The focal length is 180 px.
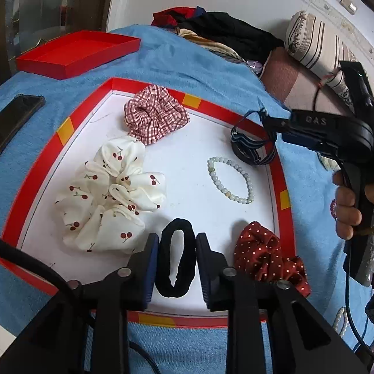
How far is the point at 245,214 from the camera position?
186 millimetres

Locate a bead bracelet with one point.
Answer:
(230, 179)

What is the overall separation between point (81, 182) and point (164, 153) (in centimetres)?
9.8

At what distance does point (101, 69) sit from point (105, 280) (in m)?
0.346

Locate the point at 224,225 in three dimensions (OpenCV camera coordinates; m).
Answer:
(0.037, 0.038, 0.169)

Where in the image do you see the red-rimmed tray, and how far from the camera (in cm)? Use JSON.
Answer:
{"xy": [33, 184], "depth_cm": 11.1}

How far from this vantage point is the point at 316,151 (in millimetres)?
194

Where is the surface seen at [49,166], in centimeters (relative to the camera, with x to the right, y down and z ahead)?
(-13.1, -2.1, 13.0)

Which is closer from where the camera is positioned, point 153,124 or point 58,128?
point 58,128

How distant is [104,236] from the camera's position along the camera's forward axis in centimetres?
10.2

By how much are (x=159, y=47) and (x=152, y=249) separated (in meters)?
0.484

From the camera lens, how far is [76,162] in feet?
0.492

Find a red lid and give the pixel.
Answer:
(76, 55)

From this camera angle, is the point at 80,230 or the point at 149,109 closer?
the point at 80,230

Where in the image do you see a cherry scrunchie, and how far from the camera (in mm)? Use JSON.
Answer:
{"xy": [111, 198], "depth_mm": 121}

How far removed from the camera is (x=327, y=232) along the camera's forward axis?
24.1cm

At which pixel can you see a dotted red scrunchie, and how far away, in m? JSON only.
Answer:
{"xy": [266, 253], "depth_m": 0.140}

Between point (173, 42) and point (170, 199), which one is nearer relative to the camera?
point (170, 199)

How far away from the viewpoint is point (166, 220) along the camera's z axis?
15.2 centimetres

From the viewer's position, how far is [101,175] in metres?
0.124

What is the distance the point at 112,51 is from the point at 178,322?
44.7cm

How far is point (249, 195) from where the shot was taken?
0.660ft

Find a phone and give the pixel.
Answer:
(1, 138)
